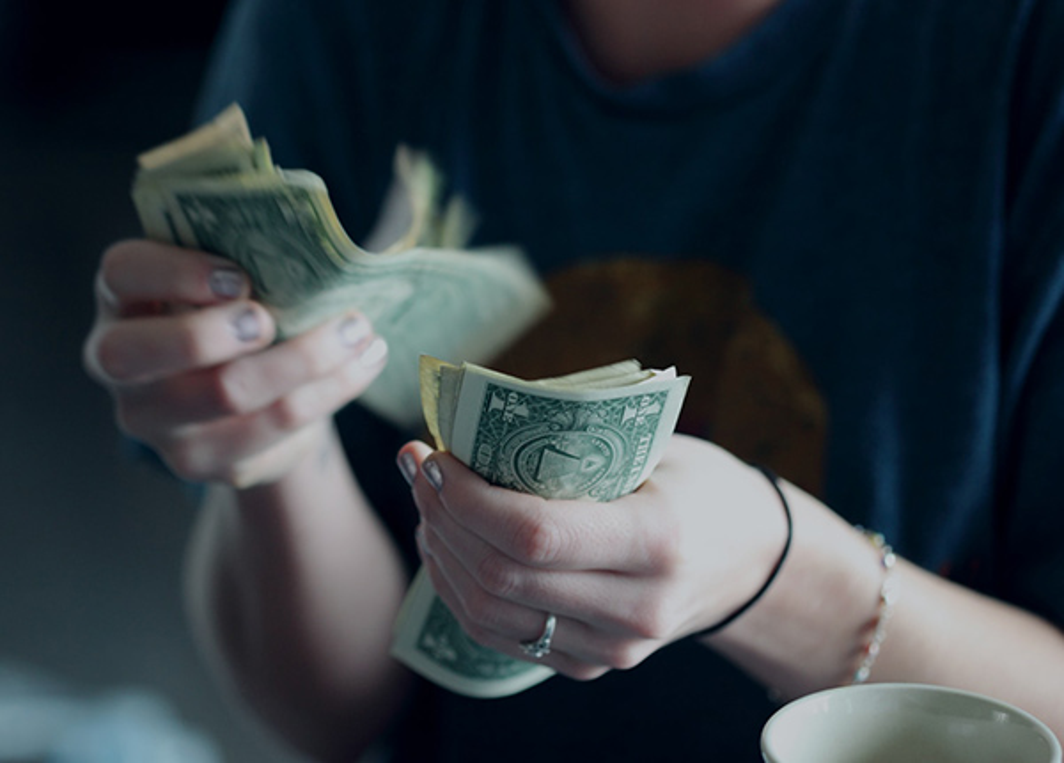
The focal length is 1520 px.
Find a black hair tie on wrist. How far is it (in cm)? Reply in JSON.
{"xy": [774, 568], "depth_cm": 45.4}
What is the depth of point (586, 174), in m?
0.63
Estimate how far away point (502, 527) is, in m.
0.39
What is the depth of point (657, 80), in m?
0.61
